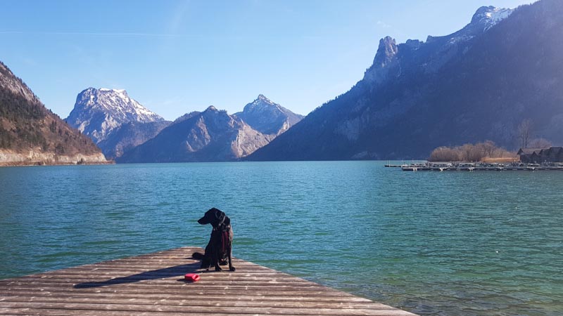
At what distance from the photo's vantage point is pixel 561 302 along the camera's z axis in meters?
15.5

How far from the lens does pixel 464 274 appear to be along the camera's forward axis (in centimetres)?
1927

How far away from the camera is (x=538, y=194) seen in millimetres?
58938

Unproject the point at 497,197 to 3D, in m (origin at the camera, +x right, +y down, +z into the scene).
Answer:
(32.24, 5.92, 55.88)

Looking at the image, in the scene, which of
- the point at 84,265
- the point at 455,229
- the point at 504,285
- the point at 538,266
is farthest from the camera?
the point at 455,229

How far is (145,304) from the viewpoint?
9516mm

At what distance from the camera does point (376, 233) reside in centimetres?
3073

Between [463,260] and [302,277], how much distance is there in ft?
32.6

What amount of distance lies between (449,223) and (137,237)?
27.7 metres

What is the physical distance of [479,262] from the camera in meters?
21.6

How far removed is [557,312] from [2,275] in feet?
86.1

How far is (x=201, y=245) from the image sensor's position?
2762 cm

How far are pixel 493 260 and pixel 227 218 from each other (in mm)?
17288

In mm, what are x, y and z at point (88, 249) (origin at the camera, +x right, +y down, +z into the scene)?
(-13642, 6486, 26484)

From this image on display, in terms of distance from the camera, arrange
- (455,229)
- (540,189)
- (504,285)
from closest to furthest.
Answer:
(504,285) < (455,229) < (540,189)

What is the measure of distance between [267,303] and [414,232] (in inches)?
957

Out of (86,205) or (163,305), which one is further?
(86,205)

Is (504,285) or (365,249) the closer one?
(504,285)

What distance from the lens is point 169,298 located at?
9977mm

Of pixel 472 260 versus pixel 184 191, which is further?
pixel 184 191

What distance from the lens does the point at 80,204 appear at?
54.2 m

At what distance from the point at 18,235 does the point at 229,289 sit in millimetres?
28855

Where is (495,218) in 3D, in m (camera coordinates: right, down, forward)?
(21.39, 6.01, 37.44)
